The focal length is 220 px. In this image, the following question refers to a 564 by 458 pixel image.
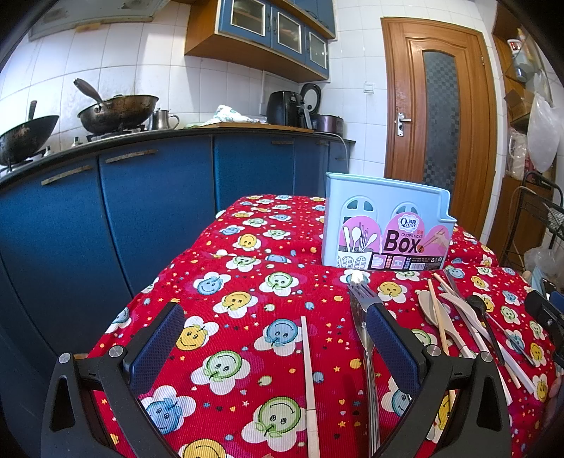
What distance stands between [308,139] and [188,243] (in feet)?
2.632

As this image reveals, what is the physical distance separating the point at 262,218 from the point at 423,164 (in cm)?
142.0

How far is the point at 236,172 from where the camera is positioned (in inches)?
30.31

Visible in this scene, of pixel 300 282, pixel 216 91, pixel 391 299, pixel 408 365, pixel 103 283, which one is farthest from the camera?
pixel 216 91

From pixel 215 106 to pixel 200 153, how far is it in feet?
2.348

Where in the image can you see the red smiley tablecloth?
(246, 299)

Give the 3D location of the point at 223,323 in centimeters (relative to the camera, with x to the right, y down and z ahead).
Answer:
(-4.6, 7.0, 17.4)

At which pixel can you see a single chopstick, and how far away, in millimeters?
[309,380], 124 millimeters

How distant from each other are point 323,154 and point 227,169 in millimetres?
714

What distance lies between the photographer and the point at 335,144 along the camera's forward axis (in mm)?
1302

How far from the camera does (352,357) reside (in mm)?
142

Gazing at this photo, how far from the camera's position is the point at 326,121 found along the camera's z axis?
1.340 m

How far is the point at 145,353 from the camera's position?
64 millimetres

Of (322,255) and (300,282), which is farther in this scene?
(322,255)

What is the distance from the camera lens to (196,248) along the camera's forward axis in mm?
316

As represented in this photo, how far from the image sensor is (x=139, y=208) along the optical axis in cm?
52.7

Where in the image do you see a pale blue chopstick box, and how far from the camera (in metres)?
(386,229), 0.233 metres

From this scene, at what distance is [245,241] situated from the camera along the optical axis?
0.324 meters

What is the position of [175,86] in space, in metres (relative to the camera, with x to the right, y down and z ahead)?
(-0.546, -0.830, 0.849)

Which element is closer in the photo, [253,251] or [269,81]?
[253,251]
